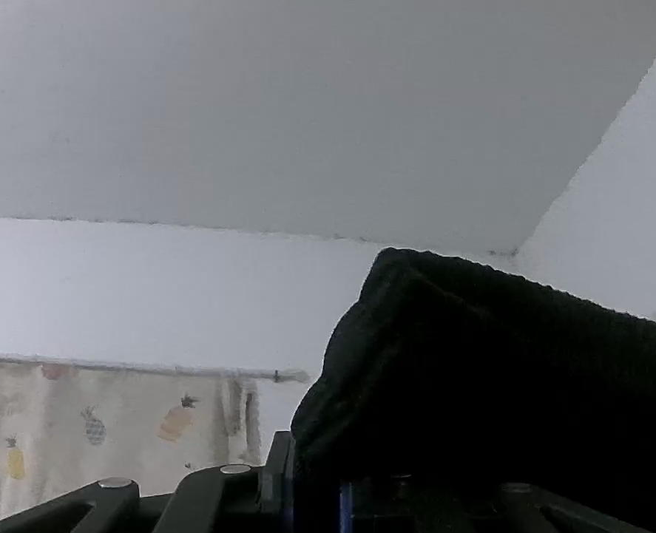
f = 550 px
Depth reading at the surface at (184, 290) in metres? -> about 1.8m
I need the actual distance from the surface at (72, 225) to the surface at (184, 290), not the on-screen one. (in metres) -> about 0.5m
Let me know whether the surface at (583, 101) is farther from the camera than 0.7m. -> yep
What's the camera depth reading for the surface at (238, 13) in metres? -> about 1.4m
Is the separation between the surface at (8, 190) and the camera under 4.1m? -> yep
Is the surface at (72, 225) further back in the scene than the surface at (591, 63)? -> yep
